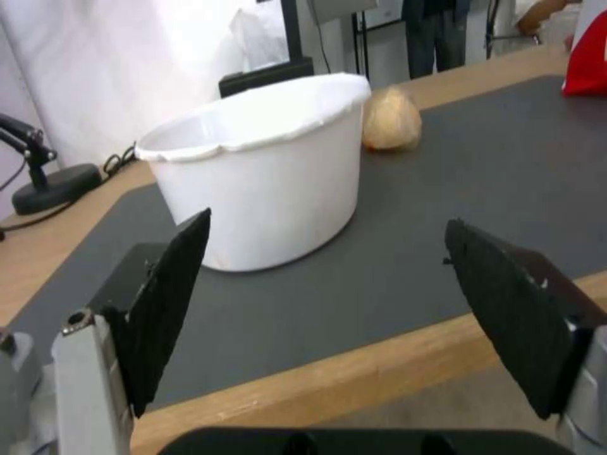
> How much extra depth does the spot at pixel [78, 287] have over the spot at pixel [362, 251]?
4.4 centimetres
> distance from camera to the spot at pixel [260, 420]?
17.8 centimetres
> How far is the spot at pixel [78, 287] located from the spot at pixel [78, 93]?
58.3 centimetres
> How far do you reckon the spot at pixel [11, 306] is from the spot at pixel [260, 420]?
29.9 centimetres
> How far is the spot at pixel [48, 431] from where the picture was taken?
6.8 centimetres
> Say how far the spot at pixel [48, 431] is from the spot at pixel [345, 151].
21.8 centimetres
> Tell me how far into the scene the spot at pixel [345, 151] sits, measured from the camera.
24.8 centimetres
